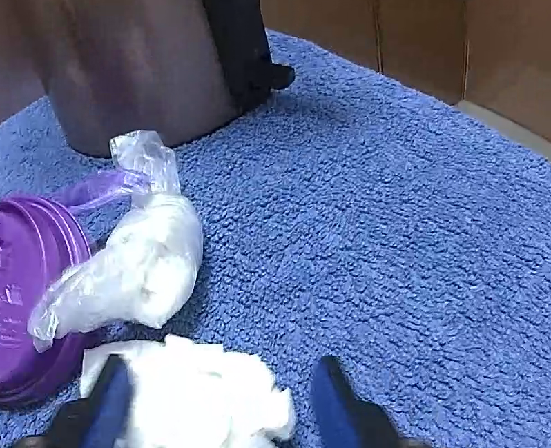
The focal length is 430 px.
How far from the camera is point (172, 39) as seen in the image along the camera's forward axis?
19.6cm

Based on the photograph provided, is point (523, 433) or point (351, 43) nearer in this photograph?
point (523, 433)

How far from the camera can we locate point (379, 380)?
12.3 cm

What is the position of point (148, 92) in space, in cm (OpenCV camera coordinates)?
(-6.5, -7.0, 21.0)

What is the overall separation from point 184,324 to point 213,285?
0.75 inches

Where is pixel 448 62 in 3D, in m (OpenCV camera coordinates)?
(0.348, -0.320, 0.756)

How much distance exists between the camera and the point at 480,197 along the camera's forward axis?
17.0 centimetres

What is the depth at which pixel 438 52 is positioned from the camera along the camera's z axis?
0.719 m

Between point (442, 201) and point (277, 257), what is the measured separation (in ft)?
0.243

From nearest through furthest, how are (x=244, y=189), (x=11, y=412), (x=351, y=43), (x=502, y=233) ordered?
(x=11, y=412) → (x=502, y=233) → (x=244, y=189) → (x=351, y=43)

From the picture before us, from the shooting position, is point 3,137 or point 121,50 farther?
point 3,137

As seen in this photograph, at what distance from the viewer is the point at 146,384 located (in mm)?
107

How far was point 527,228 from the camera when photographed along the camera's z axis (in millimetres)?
155

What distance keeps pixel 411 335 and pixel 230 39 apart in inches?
6.60

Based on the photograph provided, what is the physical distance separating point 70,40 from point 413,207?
0.186m

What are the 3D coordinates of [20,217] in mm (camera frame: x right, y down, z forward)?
(-93, -4, 137)

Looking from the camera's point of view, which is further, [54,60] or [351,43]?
[351,43]

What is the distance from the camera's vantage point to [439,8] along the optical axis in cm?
65.7

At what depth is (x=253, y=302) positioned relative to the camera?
0.493ft

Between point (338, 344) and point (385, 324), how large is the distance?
0.017 m

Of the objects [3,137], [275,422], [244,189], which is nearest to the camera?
[275,422]

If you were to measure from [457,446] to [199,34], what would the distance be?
207 millimetres

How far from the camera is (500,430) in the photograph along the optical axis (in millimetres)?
104
